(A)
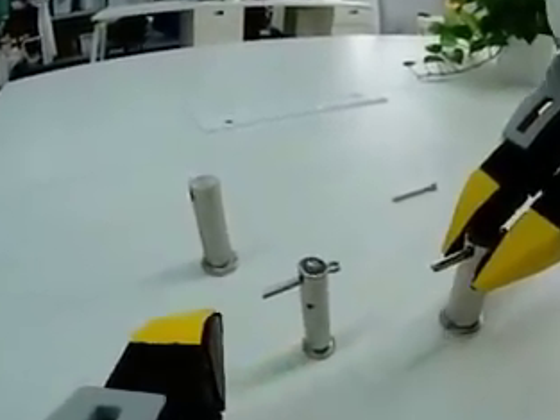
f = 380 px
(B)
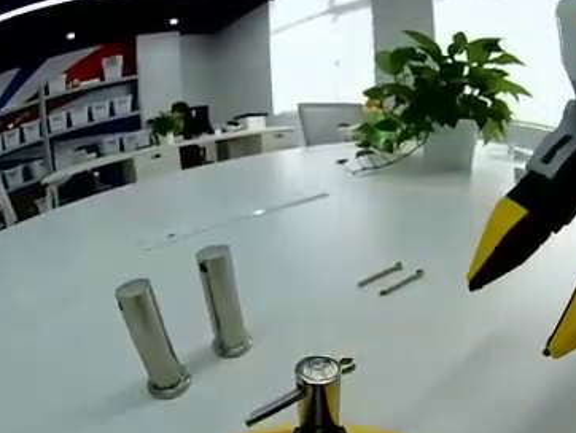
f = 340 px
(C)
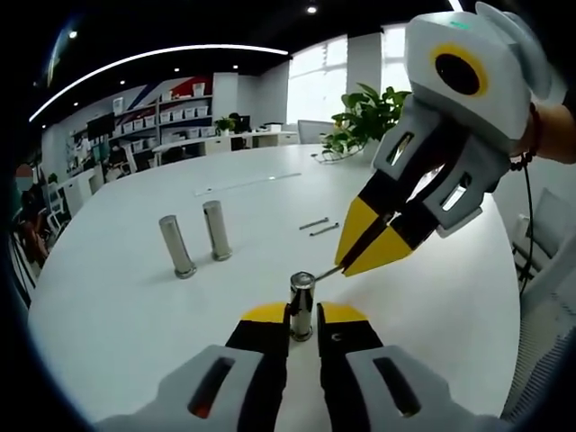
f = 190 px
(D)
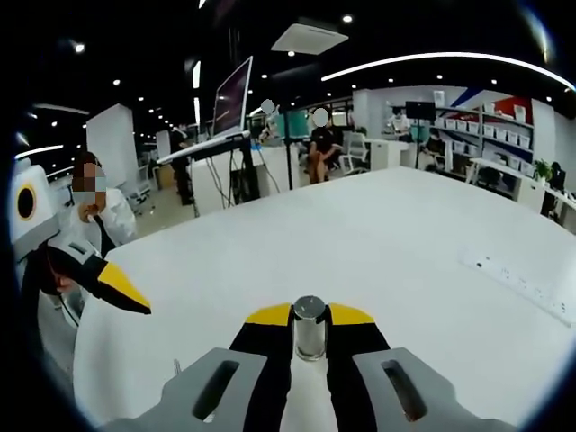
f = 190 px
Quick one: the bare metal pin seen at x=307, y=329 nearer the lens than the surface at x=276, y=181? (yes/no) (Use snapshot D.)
Yes
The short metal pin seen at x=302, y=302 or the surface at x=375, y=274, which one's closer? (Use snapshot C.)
The short metal pin seen at x=302, y=302 is nearer.
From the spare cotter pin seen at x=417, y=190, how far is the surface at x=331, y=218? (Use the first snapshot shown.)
Around 9.3 centimeters.
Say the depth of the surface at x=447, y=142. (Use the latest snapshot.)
Maybe 346.5 centimeters.
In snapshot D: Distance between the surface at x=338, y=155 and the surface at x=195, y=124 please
Just about 406.0 centimeters.
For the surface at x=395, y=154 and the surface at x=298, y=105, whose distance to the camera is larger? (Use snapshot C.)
That's the surface at x=298, y=105.
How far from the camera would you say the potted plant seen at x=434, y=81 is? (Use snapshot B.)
The potted plant seen at x=434, y=81 sits about 68.1 centimeters away.
